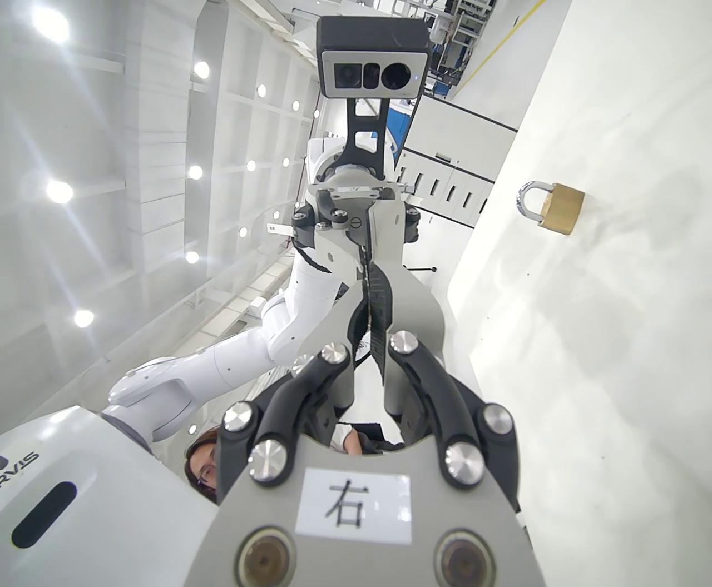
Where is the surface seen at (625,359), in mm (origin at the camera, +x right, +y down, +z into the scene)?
(177, 57, 169)

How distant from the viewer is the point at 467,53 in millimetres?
4460

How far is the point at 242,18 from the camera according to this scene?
330.7 centimetres

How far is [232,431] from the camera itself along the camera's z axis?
0.213 ft

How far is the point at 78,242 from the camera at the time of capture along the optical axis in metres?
2.575

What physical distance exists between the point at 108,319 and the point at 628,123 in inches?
178.57

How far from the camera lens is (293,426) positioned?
6.4 centimetres

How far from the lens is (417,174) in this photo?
1910 millimetres

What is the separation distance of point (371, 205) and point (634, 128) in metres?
0.246

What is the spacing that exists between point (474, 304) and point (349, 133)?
1.078ft

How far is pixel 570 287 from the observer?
24.1 centimetres

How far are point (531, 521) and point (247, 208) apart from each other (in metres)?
5.376

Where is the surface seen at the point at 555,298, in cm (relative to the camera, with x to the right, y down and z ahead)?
(19.0, 2.3, 25.7)

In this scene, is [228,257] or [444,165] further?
[228,257]

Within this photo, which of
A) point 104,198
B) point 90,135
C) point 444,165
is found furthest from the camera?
point 104,198

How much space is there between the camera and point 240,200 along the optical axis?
4.600m

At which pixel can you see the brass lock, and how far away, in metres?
(554, 206), 0.264 metres

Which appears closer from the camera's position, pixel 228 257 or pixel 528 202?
pixel 528 202
